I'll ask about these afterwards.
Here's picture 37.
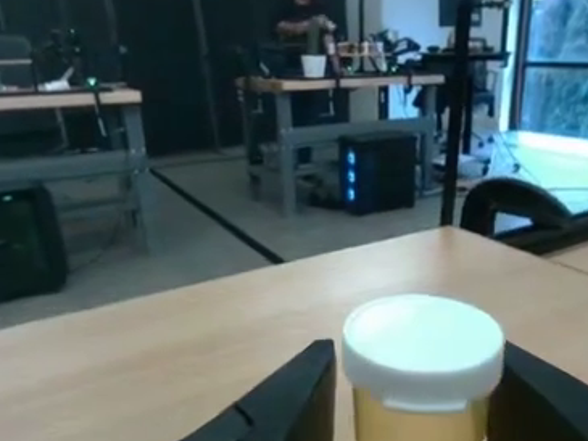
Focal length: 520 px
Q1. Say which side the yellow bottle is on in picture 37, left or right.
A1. Right

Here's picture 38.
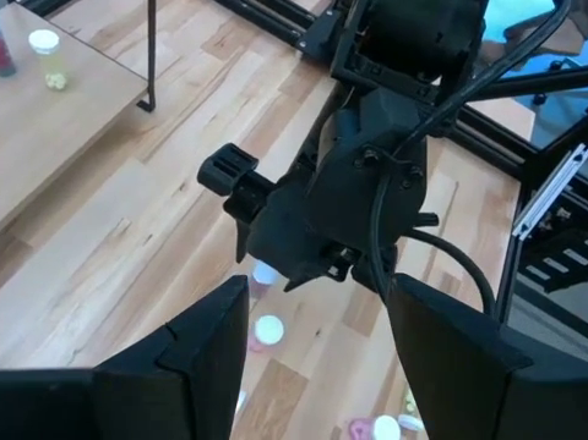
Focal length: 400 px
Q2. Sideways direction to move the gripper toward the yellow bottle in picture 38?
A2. Left

